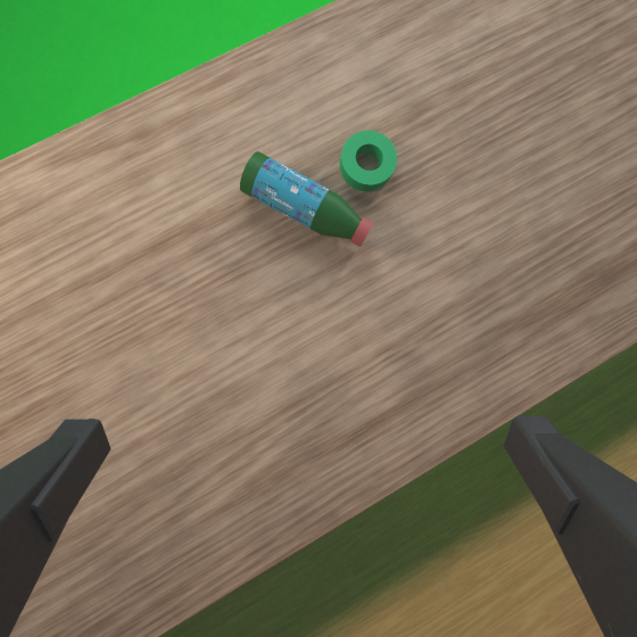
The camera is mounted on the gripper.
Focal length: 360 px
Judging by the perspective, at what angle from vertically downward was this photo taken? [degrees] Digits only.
5
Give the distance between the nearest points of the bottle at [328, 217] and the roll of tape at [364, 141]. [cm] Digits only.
2.9
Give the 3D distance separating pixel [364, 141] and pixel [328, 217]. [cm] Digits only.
11.2
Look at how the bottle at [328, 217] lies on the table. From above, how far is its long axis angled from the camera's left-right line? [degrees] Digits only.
28
